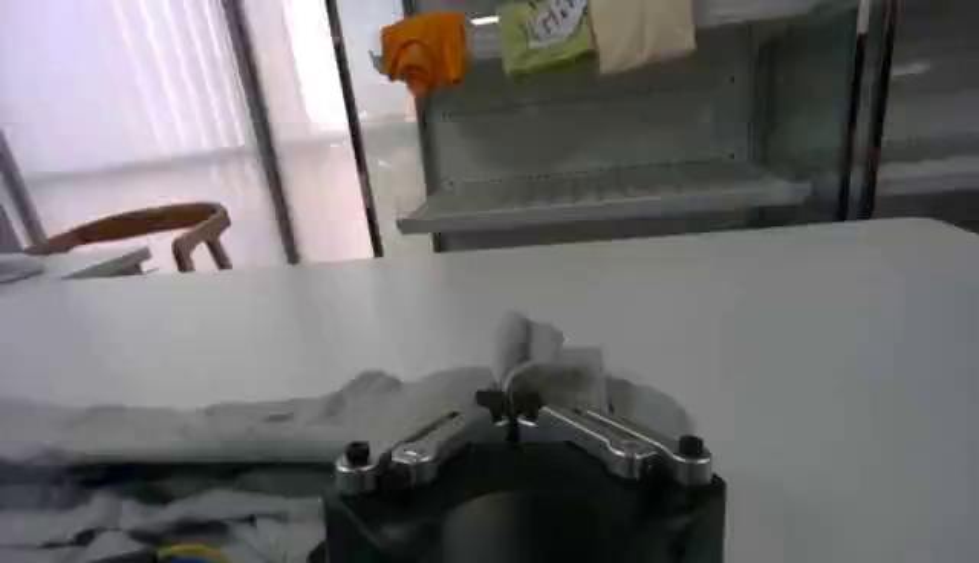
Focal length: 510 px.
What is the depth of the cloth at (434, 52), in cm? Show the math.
Physical size ≈ 18.7 cm
Endpoints: (382, 58), (466, 50)
Size in pixels = √((466 − 382)² + (58 − 50)²) = 84 px
Depth = focal length × physical size / size in pixels = 510 × 18.7 / 84 = 113.5 cm
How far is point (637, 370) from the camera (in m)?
0.319
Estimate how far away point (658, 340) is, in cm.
35.4
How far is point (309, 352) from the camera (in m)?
0.408
